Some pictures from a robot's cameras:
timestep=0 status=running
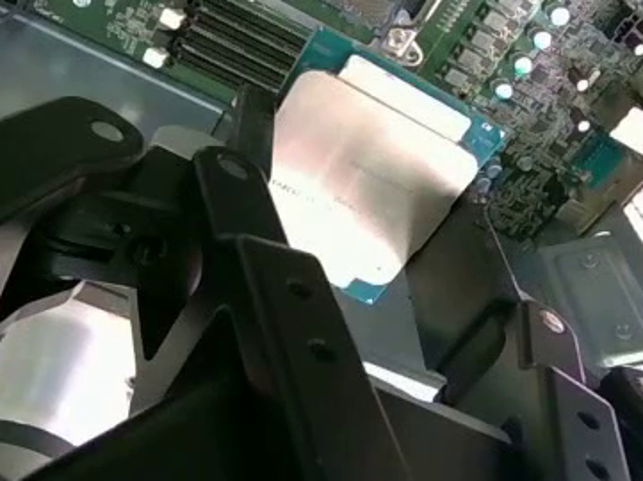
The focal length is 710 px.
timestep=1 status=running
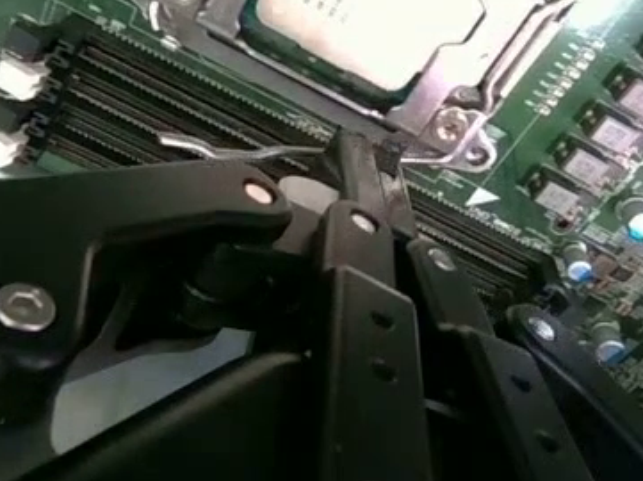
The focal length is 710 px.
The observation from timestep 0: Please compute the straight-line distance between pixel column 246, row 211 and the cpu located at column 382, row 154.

1.9 in

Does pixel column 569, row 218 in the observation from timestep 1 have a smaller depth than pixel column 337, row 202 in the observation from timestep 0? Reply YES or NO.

NO

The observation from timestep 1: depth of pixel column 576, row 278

7.5 in

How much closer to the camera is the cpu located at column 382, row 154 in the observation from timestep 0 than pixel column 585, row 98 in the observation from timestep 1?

1.0 in

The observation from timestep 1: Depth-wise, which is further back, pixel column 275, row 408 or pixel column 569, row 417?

pixel column 569, row 417

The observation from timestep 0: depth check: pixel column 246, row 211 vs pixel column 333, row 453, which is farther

pixel column 246, row 211

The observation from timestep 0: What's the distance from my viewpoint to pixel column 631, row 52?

12.8 in

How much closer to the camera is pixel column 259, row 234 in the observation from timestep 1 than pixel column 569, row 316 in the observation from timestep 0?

7.6 in

